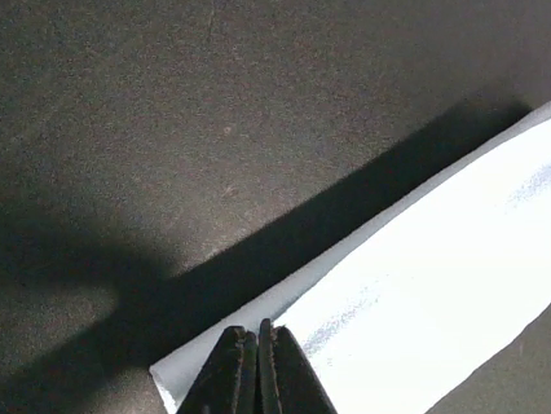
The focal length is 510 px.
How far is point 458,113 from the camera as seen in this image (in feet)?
0.477

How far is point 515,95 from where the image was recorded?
157 millimetres

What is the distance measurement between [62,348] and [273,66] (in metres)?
0.073

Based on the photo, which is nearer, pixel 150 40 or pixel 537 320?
pixel 150 40

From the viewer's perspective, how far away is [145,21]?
9.6 cm

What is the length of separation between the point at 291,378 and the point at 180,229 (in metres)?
0.046

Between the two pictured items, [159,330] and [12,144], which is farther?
[159,330]

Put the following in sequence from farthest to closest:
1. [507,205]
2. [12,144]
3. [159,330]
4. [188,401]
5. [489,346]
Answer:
[489,346] → [507,205] → [159,330] → [12,144] → [188,401]

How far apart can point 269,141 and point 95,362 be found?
59 mm

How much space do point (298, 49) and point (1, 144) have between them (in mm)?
65

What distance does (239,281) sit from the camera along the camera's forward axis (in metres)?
0.116

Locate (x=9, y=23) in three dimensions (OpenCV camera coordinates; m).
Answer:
(-0.046, -0.032, 0.084)

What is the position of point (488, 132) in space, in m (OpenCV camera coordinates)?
(0.064, -0.022, 0.153)

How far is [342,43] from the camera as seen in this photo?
121mm

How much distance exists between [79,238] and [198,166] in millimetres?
28

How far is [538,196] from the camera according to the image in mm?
144

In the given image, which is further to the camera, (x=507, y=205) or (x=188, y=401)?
(x=507, y=205)

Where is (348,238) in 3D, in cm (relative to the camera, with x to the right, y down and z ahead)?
(1.8, 0.8, 12.5)

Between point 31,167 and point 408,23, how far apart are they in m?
0.098

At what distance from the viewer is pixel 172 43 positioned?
9.9 centimetres

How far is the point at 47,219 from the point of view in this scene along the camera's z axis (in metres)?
0.093

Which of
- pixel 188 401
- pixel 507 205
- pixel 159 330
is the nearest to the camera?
pixel 188 401

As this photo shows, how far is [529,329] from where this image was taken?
17.9 cm
